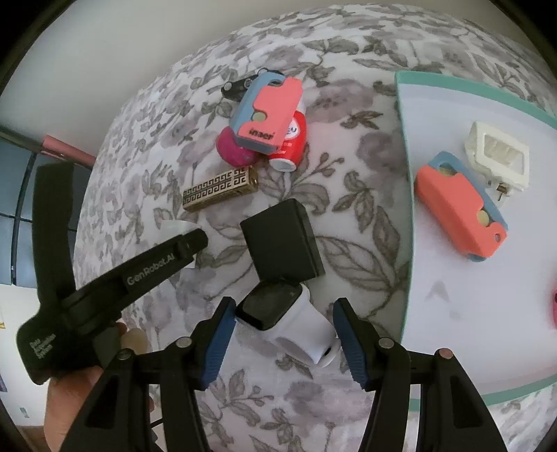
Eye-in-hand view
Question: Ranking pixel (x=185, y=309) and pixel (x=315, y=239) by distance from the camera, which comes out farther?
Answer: The more distant is pixel (x=185, y=309).

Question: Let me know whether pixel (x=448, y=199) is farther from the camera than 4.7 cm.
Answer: yes

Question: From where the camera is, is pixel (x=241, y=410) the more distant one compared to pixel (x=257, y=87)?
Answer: yes

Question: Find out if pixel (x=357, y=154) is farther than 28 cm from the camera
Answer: no

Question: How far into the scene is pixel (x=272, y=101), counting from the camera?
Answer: It's about 13.2 cm away.

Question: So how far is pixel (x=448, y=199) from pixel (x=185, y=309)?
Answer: About 23.6 cm, straight-line.

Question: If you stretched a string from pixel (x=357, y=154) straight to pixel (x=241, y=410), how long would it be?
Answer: ~24.2 cm

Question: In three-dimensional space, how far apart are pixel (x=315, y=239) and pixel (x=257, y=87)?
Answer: I get 12.7 cm.

